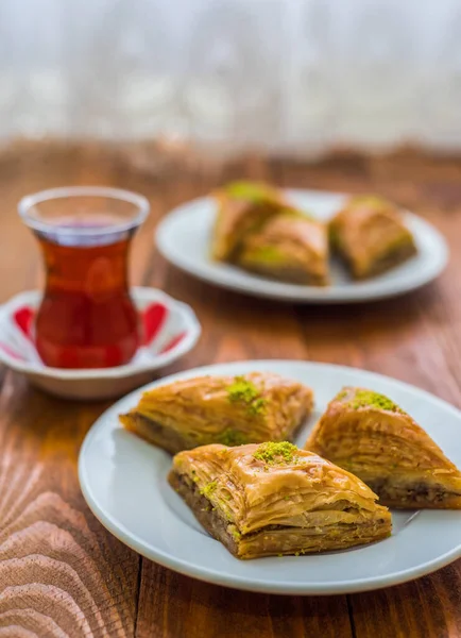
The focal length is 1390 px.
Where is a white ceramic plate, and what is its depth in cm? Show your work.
Location: (199, 263)
Opposite edges: (156, 241), (443, 267)
Apparent span = sqrt((443 - 156)^2 + (267 - 241)^2) = 288 px
Real span ≈ 17.3 cm
Distance from the camera = focal length * real span / apparent span = 1390 * 17.3 / 288 = 83.5 cm
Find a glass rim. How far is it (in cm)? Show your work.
Location: (83, 192)
Opposite edges: (18, 210), (149, 208)
Apparent span = sqrt((149 - 18)^2 + (210 - 208)^2) = 131 px
Real span ≈ 6.5 cm
Distance from the camera = focal length * real span / apparent span = 1390 * 6.5 / 131 = 69.0 cm
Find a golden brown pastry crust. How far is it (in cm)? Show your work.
Location: (277, 500)
Opposite edges: (169, 476), (390, 523)
Apparent span = sqrt((390 - 169)^2 + (523 - 476)^2) = 226 px
Real span ≈ 8.9 cm
Distance from the camera = focal length * real span / apparent span = 1390 * 8.9 / 226 = 54.7 cm
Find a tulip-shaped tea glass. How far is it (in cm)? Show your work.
Location: (85, 275)
Opposite edges: (83, 186), (87, 367)
Apparent span = sqrt((87 - 83)^2 + (367 - 186)^2) = 181 px
Real span ≈ 8.8 cm
Distance from the camera = focal length * real span / apparent span = 1390 * 8.8 / 181 = 67.6 cm
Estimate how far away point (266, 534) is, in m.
0.535
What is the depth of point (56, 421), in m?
0.656
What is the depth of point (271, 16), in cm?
103.8
